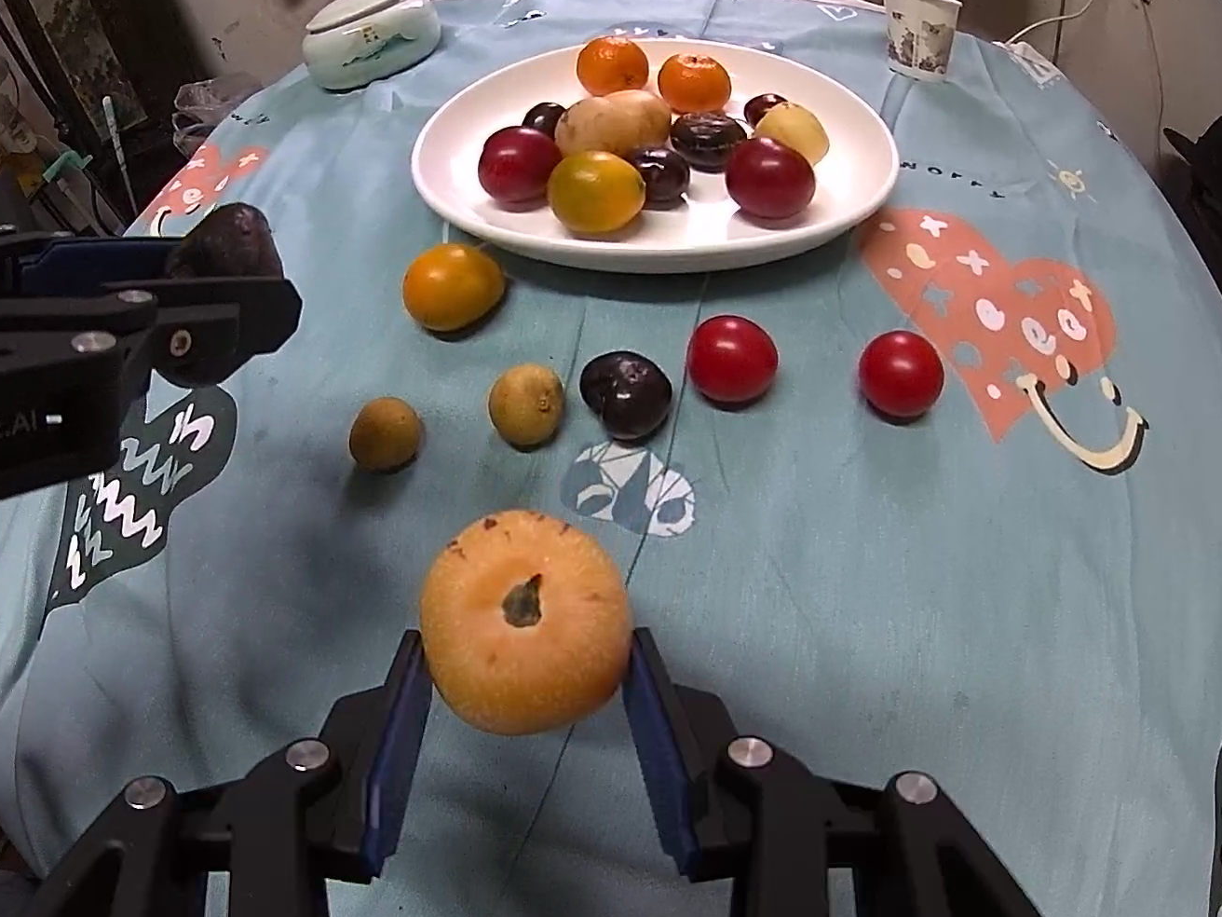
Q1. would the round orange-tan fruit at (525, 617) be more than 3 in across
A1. no

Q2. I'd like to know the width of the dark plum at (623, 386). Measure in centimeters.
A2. 2.7 cm

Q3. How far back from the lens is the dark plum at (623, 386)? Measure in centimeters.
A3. 18.5 cm

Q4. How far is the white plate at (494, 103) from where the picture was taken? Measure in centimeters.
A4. 29.8 cm

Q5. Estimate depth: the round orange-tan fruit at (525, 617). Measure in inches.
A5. 4.2 in

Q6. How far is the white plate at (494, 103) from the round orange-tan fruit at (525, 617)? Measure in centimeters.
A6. 33.3 cm

